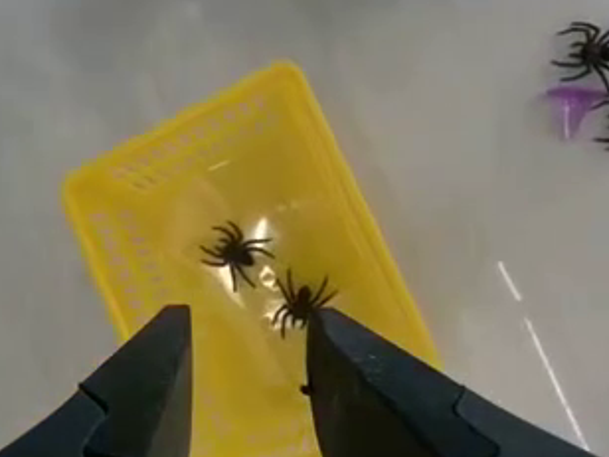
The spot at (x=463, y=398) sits 8 cm from the camera.
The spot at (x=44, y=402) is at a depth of 32 cm.
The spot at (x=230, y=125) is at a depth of 28 cm.
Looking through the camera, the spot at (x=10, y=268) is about 33 cm away.
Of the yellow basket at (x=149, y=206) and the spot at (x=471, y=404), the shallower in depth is the spot at (x=471, y=404).
